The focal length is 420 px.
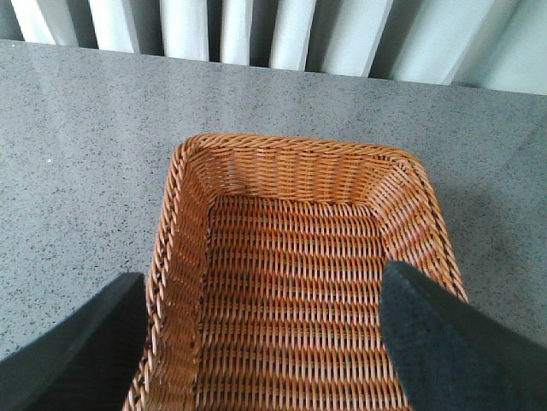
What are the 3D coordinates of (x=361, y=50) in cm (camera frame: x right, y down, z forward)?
(12.0, -18.7, 57.6)

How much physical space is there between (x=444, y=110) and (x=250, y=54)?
282 mm

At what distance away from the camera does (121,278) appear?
0.10 meters

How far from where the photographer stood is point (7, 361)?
6.9 cm

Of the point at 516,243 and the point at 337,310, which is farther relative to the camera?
the point at 516,243

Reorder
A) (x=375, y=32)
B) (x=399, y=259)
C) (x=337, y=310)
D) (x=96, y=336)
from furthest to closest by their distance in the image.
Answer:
(x=375, y=32)
(x=399, y=259)
(x=337, y=310)
(x=96, y=336)

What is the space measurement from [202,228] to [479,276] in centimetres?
27.9

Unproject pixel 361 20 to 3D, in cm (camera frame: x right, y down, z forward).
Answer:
(11.3, -21.4, 54.2)

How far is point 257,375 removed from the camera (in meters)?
0.33

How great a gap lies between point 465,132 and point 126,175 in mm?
432

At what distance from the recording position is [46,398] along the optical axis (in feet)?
0.21

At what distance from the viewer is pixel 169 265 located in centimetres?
32.0

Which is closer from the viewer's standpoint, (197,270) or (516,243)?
(197,270)

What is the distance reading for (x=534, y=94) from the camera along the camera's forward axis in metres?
0.63

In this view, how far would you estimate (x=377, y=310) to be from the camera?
367 millimetres

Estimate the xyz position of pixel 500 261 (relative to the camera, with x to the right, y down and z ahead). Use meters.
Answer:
(0.234, 0.077, 0.437)

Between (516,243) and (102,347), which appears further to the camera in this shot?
(516,243)

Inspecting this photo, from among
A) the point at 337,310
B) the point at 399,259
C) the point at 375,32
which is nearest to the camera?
the point at 337,310

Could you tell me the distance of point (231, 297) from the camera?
36.4cm

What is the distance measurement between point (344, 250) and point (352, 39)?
30.8cm

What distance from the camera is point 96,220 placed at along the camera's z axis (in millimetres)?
408

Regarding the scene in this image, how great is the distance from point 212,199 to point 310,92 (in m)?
0.24

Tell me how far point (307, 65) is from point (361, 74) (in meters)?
0.08
